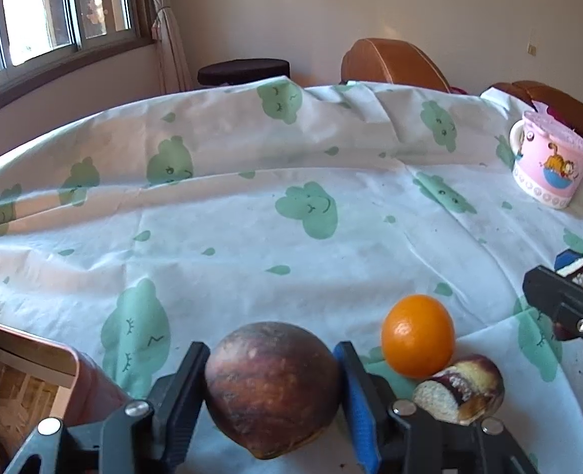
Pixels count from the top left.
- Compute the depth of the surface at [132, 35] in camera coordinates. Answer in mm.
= 1537
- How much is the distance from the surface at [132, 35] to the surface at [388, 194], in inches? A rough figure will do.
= 86
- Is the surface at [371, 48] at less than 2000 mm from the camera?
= Yes
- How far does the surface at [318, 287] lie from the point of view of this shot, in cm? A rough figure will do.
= 17
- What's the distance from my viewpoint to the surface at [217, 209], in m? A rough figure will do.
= 0.23
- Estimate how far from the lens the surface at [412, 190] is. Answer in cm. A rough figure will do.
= 25
